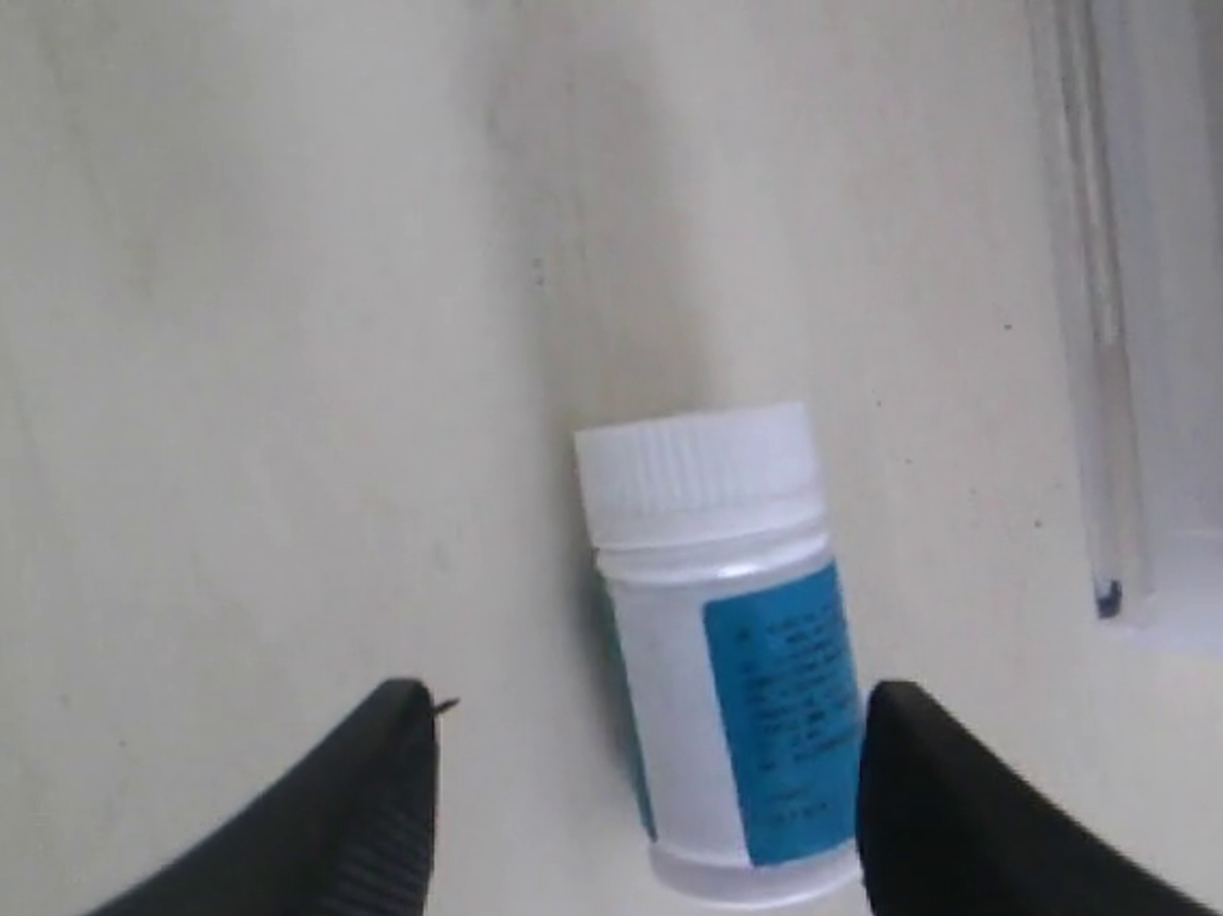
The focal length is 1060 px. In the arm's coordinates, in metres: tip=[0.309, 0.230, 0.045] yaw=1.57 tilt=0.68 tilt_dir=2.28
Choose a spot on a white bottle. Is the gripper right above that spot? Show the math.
White bottle: pixel (703, 504)
Where the gripper would land: (470, 690)
Gap right in the image ≈ 0.022 m
Gap up in the image ≈ 0.029 m
Image right, in the arm's axes = (cos(yaw), sin(yaw)) = (cos(1.57), sin(1.57)) = (0.001, 1.000)
Image up, in the arm's axes = (-sin(yaw), cos(yaw)) = (-1.000, 0.001)
Move = gap right × image right + gap up × image up = 0.022 × (0.001, 1.000) + 0.029 × (-1.000, 0.001) = (-0.029, 0.022) m
New position = tip + move = (0.309, 0.230) + (-0.029, 0.022) = (0.280, 0.252) m
Length of the move = √((-0.029)² + 0.022²) = 0.036 m
Lined up (within 0.02 m)? 0.036 ≥ 0.02, so no
